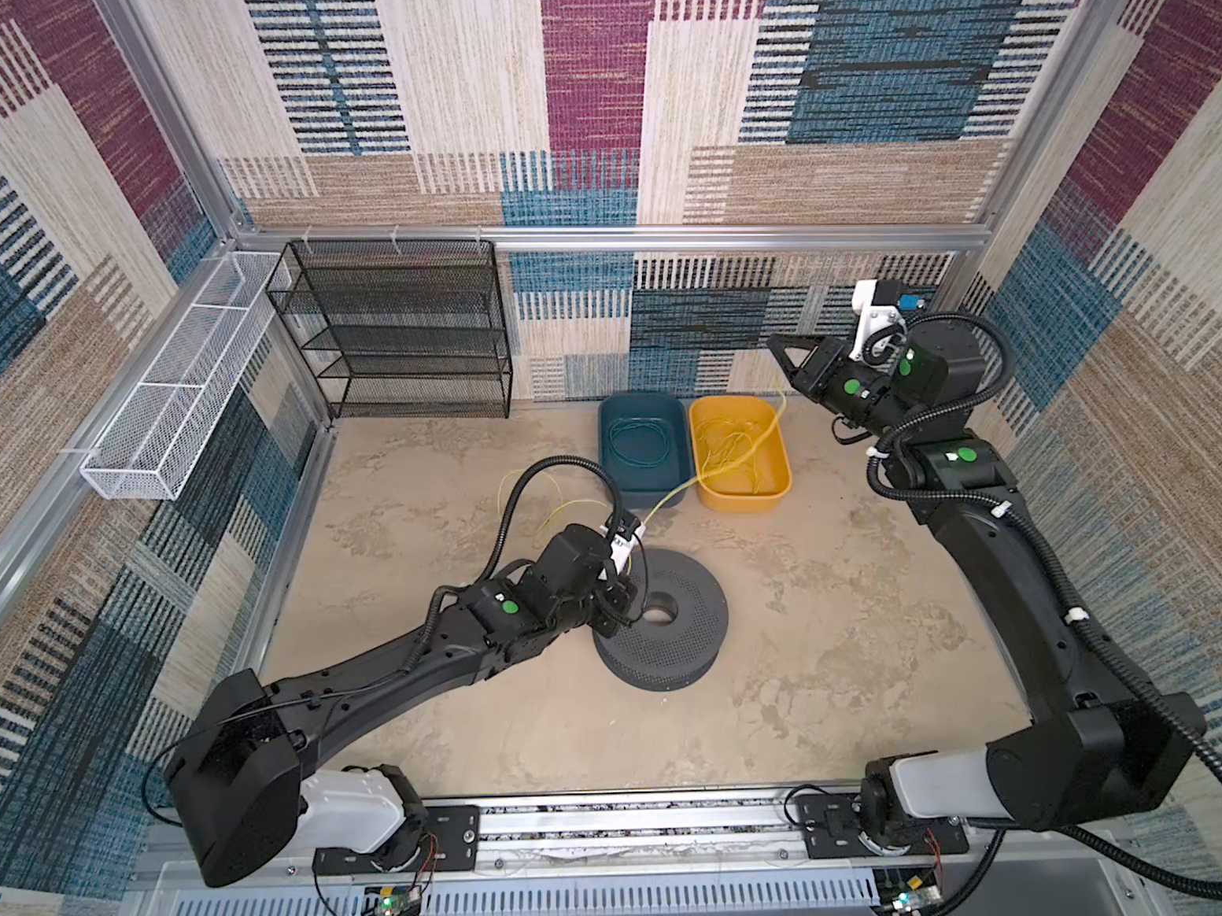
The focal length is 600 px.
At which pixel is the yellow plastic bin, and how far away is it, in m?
(740, 446), 1.131 m
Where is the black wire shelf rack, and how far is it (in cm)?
(382, 327), 112.2 cm
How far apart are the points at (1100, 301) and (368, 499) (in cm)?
114.7
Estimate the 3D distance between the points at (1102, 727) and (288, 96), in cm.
109.0
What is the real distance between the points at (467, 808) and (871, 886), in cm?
49.8
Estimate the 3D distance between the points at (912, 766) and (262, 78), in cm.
115.0
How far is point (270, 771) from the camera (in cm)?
39.6
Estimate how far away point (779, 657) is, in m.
0.900
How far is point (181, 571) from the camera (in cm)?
82.7
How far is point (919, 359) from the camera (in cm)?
53.7
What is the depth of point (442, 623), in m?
0.538
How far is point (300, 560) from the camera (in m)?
1.023
